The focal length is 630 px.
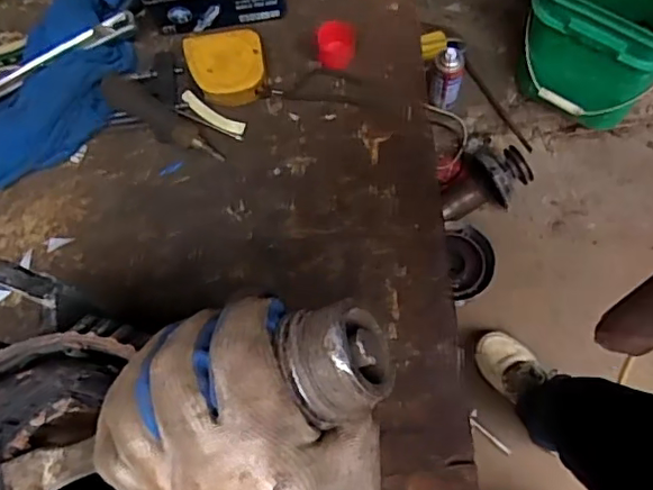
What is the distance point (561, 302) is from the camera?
120.3 centimetres

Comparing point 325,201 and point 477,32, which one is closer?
point 325,201

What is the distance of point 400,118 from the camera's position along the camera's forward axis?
0.570 m

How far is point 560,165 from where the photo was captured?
1.277 metres

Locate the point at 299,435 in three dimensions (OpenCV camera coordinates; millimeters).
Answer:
(-9, 66, 222)

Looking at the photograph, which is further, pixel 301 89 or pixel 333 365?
pixel 301 89

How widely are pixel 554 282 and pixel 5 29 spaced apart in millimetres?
1010

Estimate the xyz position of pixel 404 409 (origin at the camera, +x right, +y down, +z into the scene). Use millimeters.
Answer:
(61, 126, 488)

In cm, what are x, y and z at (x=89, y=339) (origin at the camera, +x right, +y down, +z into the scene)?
(-12.0, 4.8, 33.4)

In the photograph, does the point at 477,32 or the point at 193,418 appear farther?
the point at 477,32

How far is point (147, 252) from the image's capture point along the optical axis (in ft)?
1.776

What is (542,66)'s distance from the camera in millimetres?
1137

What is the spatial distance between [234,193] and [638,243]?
962 millimetres

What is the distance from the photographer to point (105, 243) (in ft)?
1.800

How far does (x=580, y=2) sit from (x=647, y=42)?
0.125 m

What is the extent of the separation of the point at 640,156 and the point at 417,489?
1035mm

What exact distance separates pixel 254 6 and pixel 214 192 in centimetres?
17.9

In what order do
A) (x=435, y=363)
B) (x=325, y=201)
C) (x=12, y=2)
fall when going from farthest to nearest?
(x=12, y=2) → (x=325, y=201) → (x=435, y=363)

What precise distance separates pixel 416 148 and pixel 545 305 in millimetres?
764

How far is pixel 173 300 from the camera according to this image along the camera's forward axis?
50.8cm

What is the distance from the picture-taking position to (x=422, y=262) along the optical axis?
1.711 ft

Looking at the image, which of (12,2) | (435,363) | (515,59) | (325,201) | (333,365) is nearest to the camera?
(333,365)

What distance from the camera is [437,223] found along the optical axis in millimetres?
533
